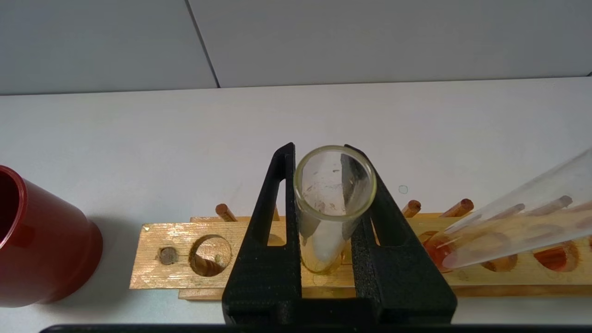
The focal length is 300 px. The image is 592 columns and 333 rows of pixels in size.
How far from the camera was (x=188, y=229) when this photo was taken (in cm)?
17.0

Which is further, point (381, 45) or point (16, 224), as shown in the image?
point (381, 45)

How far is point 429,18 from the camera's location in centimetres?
26.2

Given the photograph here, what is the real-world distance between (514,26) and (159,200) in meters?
0.364

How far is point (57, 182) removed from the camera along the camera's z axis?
29.5 centimetres

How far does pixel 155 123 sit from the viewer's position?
1.071ft

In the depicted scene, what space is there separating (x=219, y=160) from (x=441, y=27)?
24.3cm

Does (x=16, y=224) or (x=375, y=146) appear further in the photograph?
(x=375, y=146)

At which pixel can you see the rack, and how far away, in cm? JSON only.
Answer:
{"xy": [175, 235], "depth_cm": 16.9}

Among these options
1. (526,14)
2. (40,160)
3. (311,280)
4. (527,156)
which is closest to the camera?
(311,280)

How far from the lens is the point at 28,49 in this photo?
297mm

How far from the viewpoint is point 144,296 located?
23.8cm

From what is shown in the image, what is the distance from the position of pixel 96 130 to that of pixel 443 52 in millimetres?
375

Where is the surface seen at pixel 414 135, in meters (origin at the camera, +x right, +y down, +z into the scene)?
(0.122, -0.029, 0.299)

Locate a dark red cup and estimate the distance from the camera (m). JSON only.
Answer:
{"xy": [42, 250], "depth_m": 0.187}

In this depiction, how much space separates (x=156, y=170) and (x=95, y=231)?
7.6 centimetres

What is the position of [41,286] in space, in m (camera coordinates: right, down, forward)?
(-0.171, 0.083, 0.201)

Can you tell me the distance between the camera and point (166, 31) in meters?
0.276

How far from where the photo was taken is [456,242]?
137 mm
